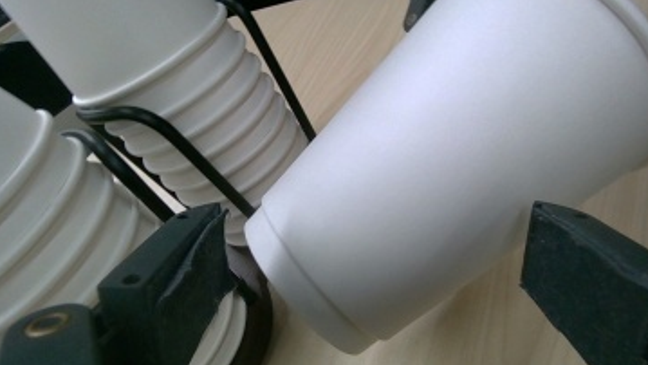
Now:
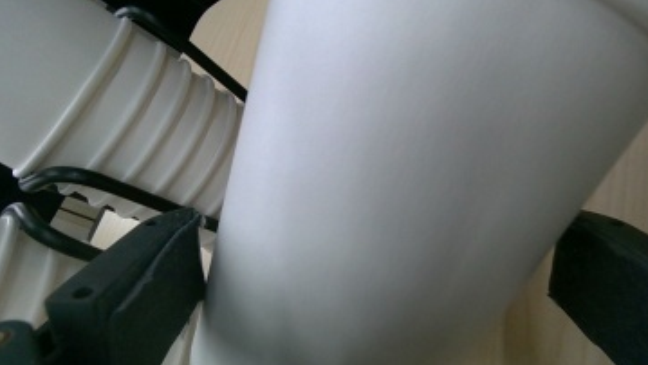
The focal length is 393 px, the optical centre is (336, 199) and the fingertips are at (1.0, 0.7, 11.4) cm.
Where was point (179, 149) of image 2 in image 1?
[238, 125]
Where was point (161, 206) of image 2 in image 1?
[206, 171]
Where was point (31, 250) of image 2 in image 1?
[93, 174]
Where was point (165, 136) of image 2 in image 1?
[230, 110]
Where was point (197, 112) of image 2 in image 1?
[259, 100]
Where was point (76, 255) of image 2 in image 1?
[132, 188]
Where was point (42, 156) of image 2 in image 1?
[121, 95]
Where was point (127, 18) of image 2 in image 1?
[222, 5]
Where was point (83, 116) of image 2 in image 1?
[173, 71]
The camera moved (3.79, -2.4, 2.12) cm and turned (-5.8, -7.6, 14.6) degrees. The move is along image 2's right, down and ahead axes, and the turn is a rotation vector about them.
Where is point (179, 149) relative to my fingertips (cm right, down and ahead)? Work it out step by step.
Match in image 1: (238, 125)
Lens distortion: small
With the camera's turn undone = (238, 125) rotated by (5.8, 7.6, -14.6) degrees = (270, 107)
Disparity in x = 270 - 179 = 91 px
Pixels from centre = 270 - 336 = -66 px
Depth = (focal length × move right - pixels from centre × move ahead) / disparity = (393 × 3.79 - (-66) × 2.12) / 91 = (1489.47 - (-139.92)) / 91 = 1629.39 / 91 = 17.9 cm
Right of the camera = (x - centre x) × depth / focal length = (179 - 336) × 17.9 / 393 = -7.2 cm
Down from the camera = (y - centre y) × depth / focal length = (149 - 199) × 17.9 / 393 = -2.3 cm
Offset = (right, down, depth) - fingertips = (-7.2, -2.3, 17.9) - (1.0, 0.7, 11.4) = (-8.2, -3.0, 6.5) cm
Between the fingers? no
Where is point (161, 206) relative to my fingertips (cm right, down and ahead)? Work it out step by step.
Match in image 1: (206, 171)
Lens distortion: small
With the camera's turn undone = (206, 171) rotated by (5.8, 7.6, -14.6) degrees = (253, 159)
Disparity in x = 253 - 161 = 92 px
Pixels from centre = 253 - 336 = -83 px
Depth = (focal length × move right - pixels from centre × move ahead) / disparity = (393 × 3.79 - (-83) × 2.12) / 92 = (1489.47 - (-175.96)) / 92 = 1665.43 / 92 = 18.1 cm
Right of the camera = (x - centre x) × depth / focal length = (161 - 336) × 18.1 / 393 = -8.1 cm
Down from the camera = (y - centre y) × depth / focal length = (206 - 199) × 18.1 / 393 = 0.3 cm
Offset = (right, down, depth) - fingertips = (-8.1, 0.3, 18.1) - (1.0, 0.7, 11.4) = (-9.1, -0.4, 6.7) cm
Between the fingers? no
